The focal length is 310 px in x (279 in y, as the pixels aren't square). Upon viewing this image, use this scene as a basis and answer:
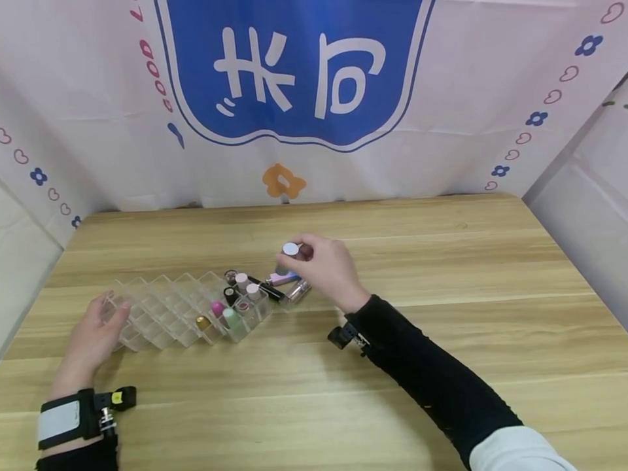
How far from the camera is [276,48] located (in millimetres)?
418

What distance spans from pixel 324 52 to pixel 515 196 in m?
0.59

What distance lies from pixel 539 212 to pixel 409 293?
41.9 cm

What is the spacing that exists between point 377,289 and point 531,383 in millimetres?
265

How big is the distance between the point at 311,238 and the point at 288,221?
10.61 inches

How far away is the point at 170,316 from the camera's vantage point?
1.708ft

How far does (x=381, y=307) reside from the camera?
390 millimetres

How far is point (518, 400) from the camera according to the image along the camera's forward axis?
45.3cm

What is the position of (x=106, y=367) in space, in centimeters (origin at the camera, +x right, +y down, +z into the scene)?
(-31.8, 22.5, 47.5)

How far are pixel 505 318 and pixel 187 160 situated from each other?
2.185 ft

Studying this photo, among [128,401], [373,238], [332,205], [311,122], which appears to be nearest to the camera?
[128,401]

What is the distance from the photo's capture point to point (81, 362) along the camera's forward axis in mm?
387

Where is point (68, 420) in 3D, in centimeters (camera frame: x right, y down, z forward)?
(-27.7, 23.2, 34.9)

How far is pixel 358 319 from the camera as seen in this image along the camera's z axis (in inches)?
15.18

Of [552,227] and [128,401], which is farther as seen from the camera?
[552,227]

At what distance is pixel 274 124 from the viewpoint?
0.54 metres

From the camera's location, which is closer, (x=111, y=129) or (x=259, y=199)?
(x=111, y=129)

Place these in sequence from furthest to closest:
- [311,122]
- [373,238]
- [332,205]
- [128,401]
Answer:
[332,205] > [373,238] > [311,122] > [128,401]

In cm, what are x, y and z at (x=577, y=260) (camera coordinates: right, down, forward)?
(50.9, 5.4, 62.0)

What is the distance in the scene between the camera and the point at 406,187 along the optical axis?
73.3 cm

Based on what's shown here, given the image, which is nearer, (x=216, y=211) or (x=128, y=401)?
(x=128, y=401)

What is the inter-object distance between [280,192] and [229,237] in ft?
0.52

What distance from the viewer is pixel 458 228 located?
68.1cm
